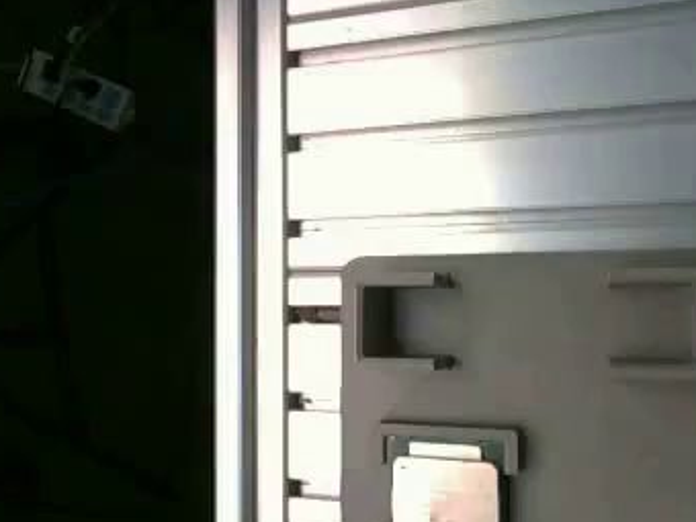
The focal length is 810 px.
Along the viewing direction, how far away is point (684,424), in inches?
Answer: 11.8
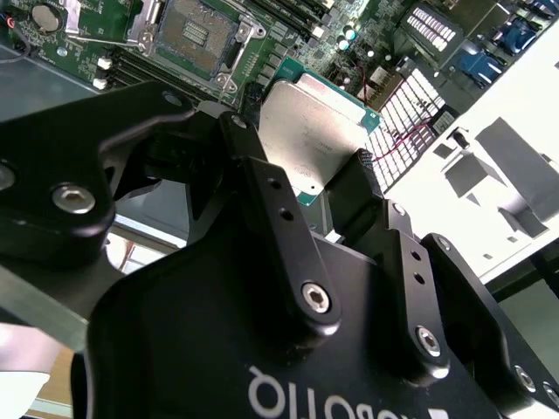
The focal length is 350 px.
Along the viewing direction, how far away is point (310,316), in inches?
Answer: 2.5
